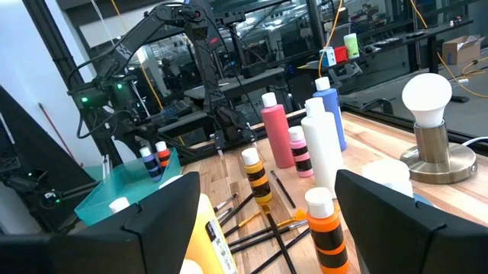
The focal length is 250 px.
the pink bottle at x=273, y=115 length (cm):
16.9
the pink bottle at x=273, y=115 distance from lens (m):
0.512
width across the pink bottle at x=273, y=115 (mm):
45
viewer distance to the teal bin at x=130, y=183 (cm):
73.3
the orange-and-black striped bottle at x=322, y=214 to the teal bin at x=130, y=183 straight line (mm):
653
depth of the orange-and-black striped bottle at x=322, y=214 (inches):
9.7
